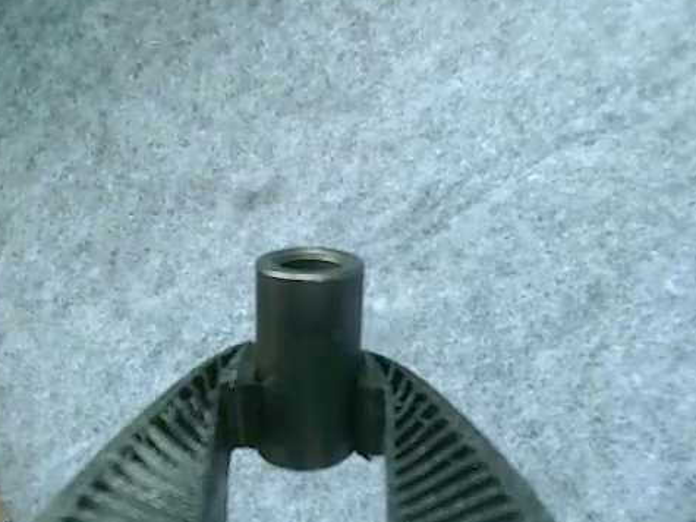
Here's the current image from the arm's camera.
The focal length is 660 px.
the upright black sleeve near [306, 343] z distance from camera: 113 millimetres
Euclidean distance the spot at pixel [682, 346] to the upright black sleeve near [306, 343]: 100 millimetres
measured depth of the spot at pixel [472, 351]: 175 millimetres
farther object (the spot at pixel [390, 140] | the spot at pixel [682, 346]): The spot at pixel [390, 140]
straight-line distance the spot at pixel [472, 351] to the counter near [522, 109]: 69 millimetres
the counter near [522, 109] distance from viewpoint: 185 millimetres
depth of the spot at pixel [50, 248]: 225 millimetres
